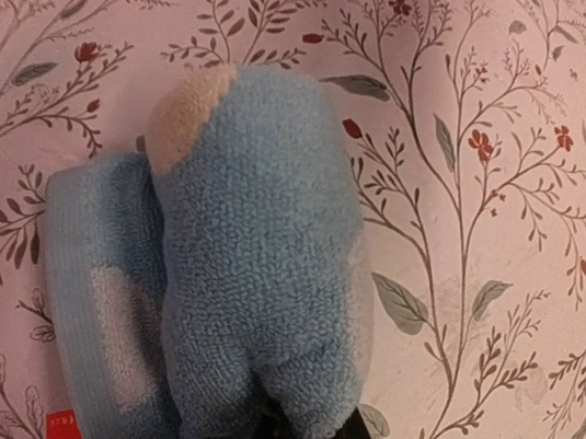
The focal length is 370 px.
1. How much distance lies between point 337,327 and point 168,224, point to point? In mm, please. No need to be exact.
45 millimetres
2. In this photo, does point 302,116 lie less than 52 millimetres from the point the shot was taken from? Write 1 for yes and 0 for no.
0
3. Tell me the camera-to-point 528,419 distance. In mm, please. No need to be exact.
130 millimetres
